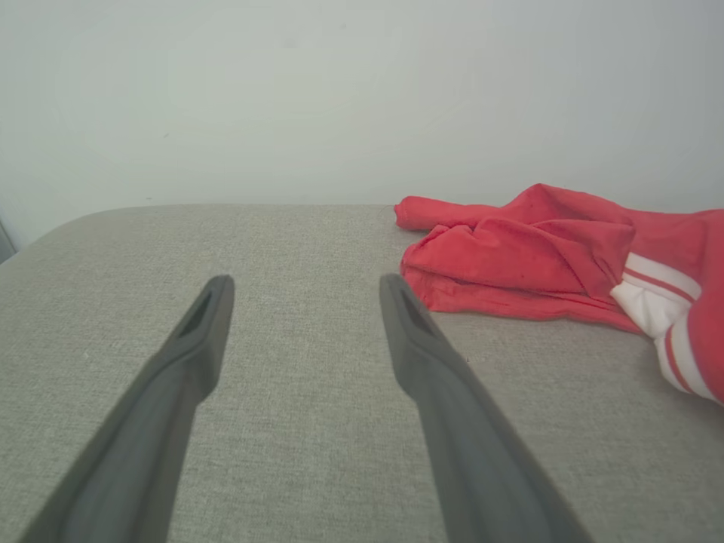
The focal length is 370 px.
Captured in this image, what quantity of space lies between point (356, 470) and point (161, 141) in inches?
23.02

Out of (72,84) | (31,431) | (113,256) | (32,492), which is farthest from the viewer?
(72,84)

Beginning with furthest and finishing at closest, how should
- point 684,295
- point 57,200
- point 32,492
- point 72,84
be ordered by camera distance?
1. point 57,200
2. point 72,84
3. point 684,295
4. point 32,492

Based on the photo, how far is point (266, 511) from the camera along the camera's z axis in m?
0.16

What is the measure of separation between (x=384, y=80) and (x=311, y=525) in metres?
0.51

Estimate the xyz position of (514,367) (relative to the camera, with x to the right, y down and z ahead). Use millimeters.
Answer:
(90, 57, 230)

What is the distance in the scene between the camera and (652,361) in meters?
0.24

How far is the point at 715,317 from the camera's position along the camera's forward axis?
196 mm

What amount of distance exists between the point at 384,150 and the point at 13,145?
642mm

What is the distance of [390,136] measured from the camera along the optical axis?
55.2cm

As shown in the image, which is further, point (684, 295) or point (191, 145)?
point (191, 145)

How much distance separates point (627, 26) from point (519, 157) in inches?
7.73

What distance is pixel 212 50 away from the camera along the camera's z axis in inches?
18.92

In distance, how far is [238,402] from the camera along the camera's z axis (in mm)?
204

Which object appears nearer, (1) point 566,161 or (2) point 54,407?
(2) point 54,407

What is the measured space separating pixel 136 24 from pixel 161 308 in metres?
0.45

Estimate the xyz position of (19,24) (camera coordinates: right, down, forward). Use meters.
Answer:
(-0.494, -0.360, 0.447)

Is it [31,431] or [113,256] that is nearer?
[31,431]

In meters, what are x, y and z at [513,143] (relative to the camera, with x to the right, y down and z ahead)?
(0.220, -0.188, 0.558)

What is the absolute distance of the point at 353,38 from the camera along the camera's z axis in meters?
0.47

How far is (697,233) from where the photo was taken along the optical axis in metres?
0.23

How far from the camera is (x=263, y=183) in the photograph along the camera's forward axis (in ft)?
1.96

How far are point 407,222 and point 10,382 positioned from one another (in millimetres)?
331
